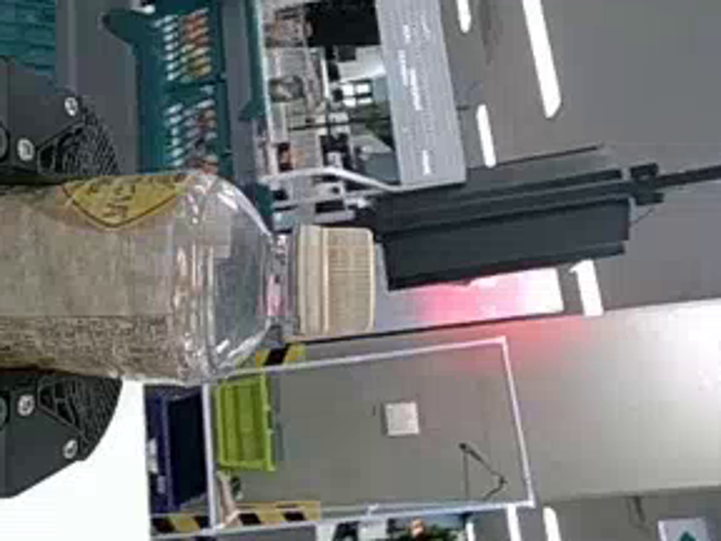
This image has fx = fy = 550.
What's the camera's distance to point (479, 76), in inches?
253.0 in.
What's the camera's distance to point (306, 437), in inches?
87.4 in.
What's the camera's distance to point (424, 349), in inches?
81.8 in.
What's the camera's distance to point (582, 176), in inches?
63.4 in.
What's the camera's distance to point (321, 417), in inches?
87.8 in.
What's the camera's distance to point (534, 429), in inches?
85.9 in.
